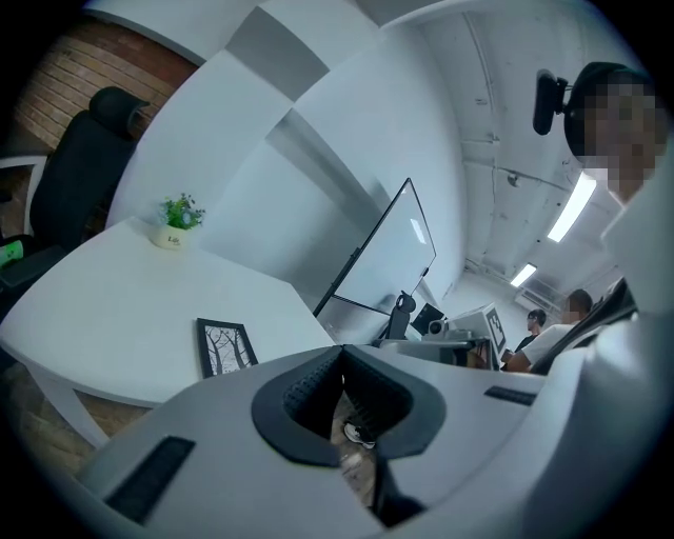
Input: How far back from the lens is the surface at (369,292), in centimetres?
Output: 116.8 centimetres
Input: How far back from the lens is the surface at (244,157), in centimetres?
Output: 48.8 centimetres
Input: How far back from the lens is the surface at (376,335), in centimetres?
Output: 236.8 centimetres
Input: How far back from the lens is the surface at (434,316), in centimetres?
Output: 224.4 centimetres
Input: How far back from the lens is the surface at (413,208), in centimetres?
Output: 107.0 centimetres
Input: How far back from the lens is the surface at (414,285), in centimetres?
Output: 170.9 centimetres
